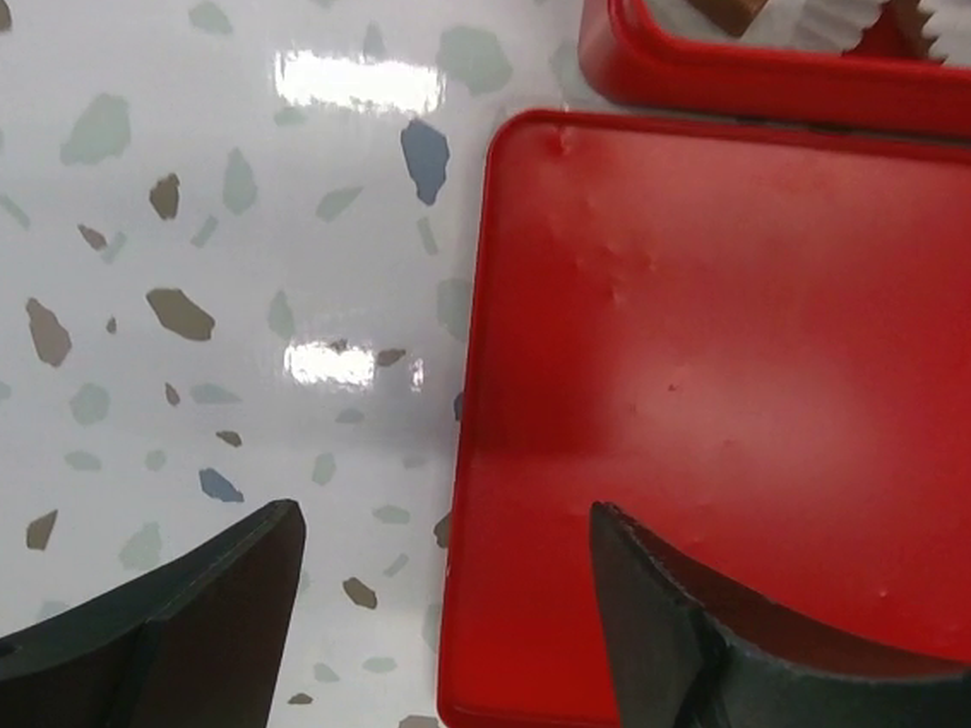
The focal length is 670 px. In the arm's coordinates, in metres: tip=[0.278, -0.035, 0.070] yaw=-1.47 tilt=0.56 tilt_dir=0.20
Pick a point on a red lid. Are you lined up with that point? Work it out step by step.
Red lid: pixel (745, 331)
Going straight down, the gripper lands at: (462, 432)
Offset right in the picture ≈ 0.081 m
Offset up in the picture ≈ 0.032 m
Picture right, in the arm's axes = (cos(yaw), sin(yaw)) = (cos(-1.47), sin(-1.47)) = (0.101, -0.995)
Picture up, in the arm's axes = (-sin(yaw), cos(yaw)) = (0.995, 0.101)
Move = offset right * picture right + offset up * picture up = 0.081 * (0.101, -0.995) + 0.032 * (0.995, 0.101) = (0.040, -0.077) m
Target = tip + move = (0.278, -0.035) + (0.040, -0.077) = (0.318, -0.112) m
Length of the move = sqrt(0.040^2 + (-0.077)^2) = 0.087 m
Lined up (within 0.02 m)? 0.087 >= 0.02, so no
